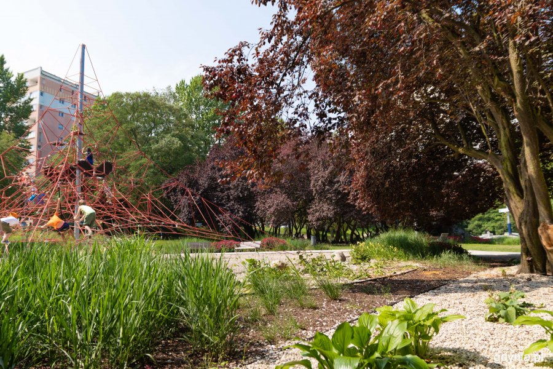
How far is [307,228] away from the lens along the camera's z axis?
23.1 m

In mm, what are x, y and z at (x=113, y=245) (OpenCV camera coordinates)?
(-1691, 627, 3607)

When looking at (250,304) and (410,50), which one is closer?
(250,304)

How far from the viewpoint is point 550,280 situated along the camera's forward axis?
6.21 meters

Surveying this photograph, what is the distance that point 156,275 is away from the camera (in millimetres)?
2828

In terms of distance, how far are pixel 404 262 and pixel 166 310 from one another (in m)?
7.84

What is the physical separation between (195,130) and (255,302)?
2546 centimetres

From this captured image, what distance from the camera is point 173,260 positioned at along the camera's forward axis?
10.9ft

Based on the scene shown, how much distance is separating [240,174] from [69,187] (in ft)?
13.6

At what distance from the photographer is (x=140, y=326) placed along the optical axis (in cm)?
248

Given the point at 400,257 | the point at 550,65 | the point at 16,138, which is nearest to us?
the point at 550,65

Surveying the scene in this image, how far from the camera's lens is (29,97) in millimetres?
29500

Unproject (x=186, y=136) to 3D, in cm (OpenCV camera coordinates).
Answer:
(-664, -356, 2569)

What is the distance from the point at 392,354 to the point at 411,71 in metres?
5.38

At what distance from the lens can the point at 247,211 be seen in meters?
21.4

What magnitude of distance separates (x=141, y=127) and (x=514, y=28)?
24.3 metres

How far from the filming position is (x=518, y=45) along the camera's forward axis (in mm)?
5750

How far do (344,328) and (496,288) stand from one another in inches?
184

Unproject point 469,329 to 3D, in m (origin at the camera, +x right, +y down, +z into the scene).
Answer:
(1.89, 1.42, 3.40)

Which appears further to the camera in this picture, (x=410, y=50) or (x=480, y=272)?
(x=480, y=272)

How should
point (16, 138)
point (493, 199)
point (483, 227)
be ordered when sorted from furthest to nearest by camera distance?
1. point (483, 227)
2. point (16, 138)
3. point (493, 199)

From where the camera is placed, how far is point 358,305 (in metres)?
4.46

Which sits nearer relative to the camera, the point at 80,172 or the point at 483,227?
the point at 80,172
